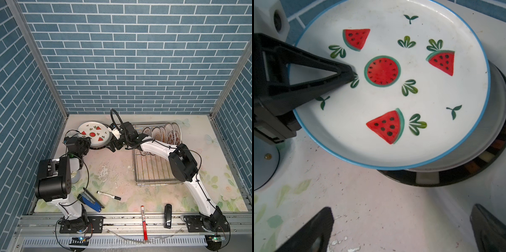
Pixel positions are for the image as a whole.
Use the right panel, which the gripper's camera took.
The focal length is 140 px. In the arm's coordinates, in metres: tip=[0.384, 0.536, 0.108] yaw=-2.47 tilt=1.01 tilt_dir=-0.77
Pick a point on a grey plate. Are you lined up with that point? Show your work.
Grey plate: at (497, 130)
Spot straight below the gripper: (414, 216)
Gap right in the picture ≈ 0.104 m
Gap up in the picture ≈ 0.076 m
Picture right, in the arm's axes = (cos(yaw), sin(yaw)) = (cos(-2.47), sin(-2.47)) = (-0.783, -0.622)
Picture up, in the arm's axes = (-sin(yaw), cos(yaw)) = (0.622, -0.783)
Move = gap right · picture right + gap up · picture up = 0.104 · (-0.783, -0.622) + 0.076 · (0.622, -0.783) = (-0.034, -0.124) m
Target = tip + move = (0.384, 0.536) + (-0.034, -0.124) = (0.350, 0.412) m
Length of the move = √((-0.034)² + (-0.124)²) = 0.129 m
Lined up (within 0.02 m)? 0.129 ≥ 0.02, so no
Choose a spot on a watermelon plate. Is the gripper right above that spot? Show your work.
Watermelon plate: at (412, 98)
Spot straight below the gripper: (414, 216)
Gap right in the picture ≈ 0.015 m
Gap up in the picture ≈ 0.102 m
Picture right, in the arm's axes = (cos(yaw), sin(yaw)) = (cos(-2.47), sin(-2.47)) = (-0.783, -0.622)
Picture up, in the arm's axes = (-sin(yaw), cos(yaw)) = (0.622, -0.783)
Move = gap right · picture right + gap up · picture up = 0.015 · (-0.783, -0.622) + 0.102 · (0.622, -0.783) = (0.052, -0.089) m
Target = tip + move = (0.384, 0.536) + (0.052, -0.089) = (0.436, 0.447) m
Length of the move = √(0.052² + (-0.089)²) = 0.103 m
Lined up (within 0.02 m)? 0.103 ≥ 0.02, so no
